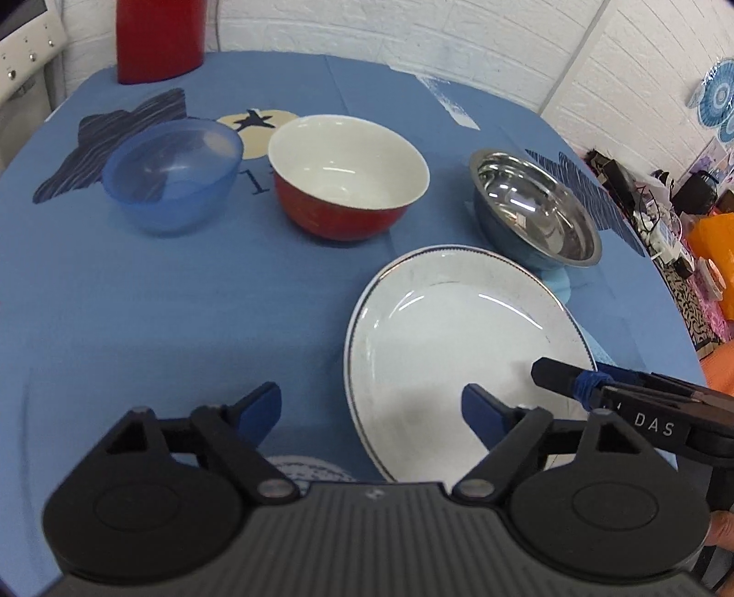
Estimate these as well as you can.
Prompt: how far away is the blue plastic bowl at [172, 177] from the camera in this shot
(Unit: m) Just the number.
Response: 0.223

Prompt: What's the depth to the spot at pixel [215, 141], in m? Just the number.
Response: 0.214

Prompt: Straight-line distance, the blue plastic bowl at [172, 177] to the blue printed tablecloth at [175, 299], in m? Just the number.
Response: 0.114

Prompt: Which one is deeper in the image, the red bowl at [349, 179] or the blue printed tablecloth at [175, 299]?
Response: red bowl

